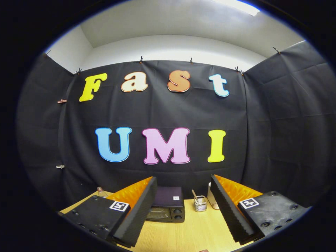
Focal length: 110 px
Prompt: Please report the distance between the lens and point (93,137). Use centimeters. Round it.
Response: 96

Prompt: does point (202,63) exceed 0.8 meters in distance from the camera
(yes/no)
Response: yes

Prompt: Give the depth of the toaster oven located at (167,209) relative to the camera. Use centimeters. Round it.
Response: 42

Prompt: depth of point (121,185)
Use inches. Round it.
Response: 35

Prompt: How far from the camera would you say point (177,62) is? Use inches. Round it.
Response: 50

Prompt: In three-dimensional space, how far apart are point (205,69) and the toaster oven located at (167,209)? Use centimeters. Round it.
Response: 173

